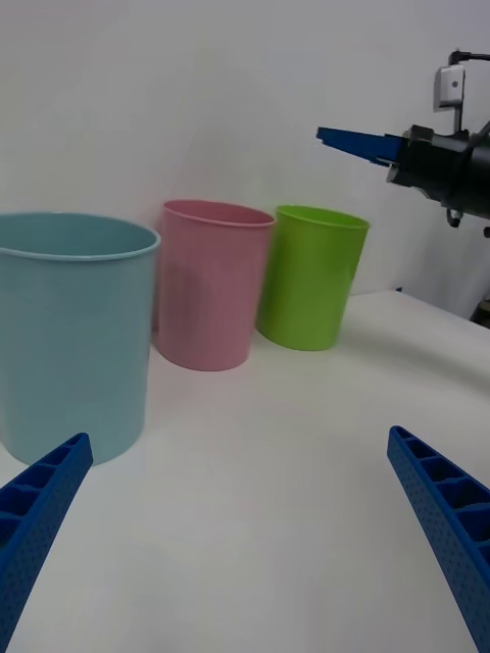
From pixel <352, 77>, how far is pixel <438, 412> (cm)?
It comes to 54.8 cm.

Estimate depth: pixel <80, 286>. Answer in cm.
Pixel <80, 286> sits about 29.5 cm away.

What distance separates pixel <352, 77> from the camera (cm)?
Roughly 65.7 cm.

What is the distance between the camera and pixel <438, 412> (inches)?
About 20.9 in from the camera.

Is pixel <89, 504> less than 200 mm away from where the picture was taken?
no

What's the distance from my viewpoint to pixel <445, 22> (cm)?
Approximately 72.7 cm.

